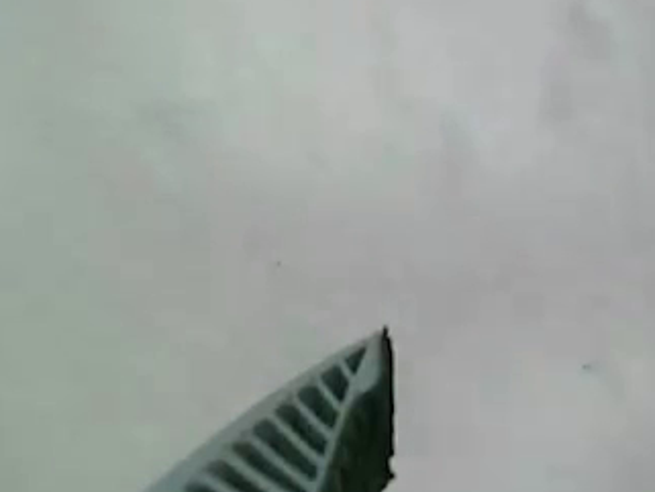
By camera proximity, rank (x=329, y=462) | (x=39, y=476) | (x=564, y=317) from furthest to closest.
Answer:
(x=39, y=476), (x=564, y=317), (x=329, y=462)

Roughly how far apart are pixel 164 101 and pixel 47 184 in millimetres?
29

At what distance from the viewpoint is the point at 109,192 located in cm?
18.1

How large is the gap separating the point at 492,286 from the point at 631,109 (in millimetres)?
39

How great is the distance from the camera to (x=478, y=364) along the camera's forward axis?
16.0 centimetres

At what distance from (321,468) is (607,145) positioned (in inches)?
3.14

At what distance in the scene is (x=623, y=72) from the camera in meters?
0.149

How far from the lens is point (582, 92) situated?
15.2 centimetres

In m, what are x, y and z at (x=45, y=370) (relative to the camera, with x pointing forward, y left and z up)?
(0.187, 0.053, -0.023)

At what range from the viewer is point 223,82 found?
0.173 metres

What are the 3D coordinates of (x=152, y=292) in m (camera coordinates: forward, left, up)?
(0.179, 0.032, -0.009)

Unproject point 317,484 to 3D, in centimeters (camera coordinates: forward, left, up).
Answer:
(9.9, 0.1, -2.5)

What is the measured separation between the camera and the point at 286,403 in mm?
110

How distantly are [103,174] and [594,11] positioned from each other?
0.315 feet

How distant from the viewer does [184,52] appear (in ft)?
0.575

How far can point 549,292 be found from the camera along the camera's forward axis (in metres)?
0.155

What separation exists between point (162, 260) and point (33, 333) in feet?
0.099

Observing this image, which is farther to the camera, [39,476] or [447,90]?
[39,476]

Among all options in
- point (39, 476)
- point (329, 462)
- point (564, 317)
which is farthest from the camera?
point (39, 476)

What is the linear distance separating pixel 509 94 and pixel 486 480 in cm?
6.7

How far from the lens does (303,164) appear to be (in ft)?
0.553

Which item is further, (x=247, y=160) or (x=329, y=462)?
(x=247, y=160)

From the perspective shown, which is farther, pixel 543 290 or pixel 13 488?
pixel 13 488
